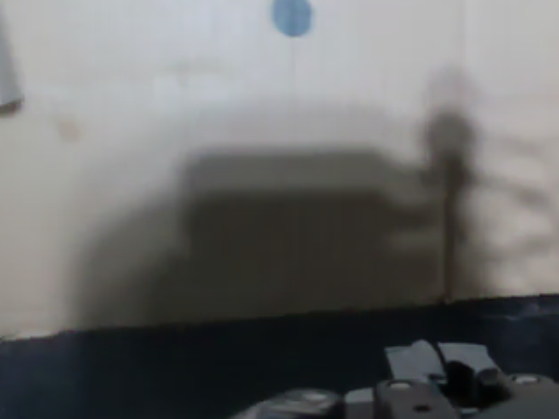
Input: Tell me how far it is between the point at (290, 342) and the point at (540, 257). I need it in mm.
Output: Between the point at (290, 342) and the point at (540, 257), the distance is 142mm.
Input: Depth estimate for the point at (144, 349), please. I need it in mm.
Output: By my estimate, the point at (144, 349) is 423mm from the camera.
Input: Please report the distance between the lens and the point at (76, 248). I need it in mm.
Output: The point at (76, 248) appears at a camera distance of 408mm.
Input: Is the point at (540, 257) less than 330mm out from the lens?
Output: no
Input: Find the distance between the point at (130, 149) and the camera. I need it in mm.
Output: From the viewpoint of this photo, the point at (130, 149) is 399mm away.
